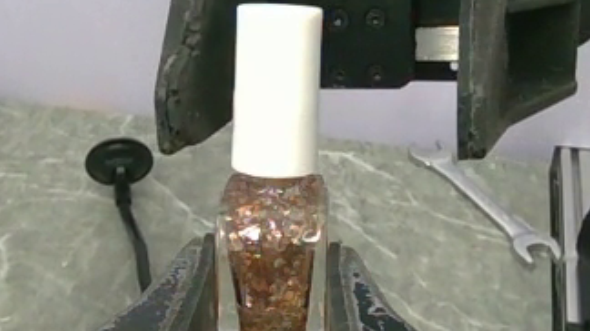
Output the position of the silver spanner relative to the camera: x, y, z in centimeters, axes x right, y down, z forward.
(13.8, -0.6, 84.7)
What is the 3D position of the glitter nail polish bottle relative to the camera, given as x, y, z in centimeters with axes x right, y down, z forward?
(-0.7, 0.9, 13.7)
